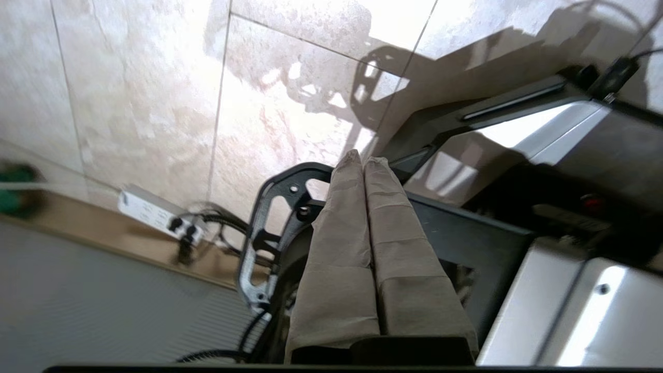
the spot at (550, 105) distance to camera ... 44.0 cm
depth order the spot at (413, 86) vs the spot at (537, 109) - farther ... the spot at (413, 86)
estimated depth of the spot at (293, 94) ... 72.1 cm
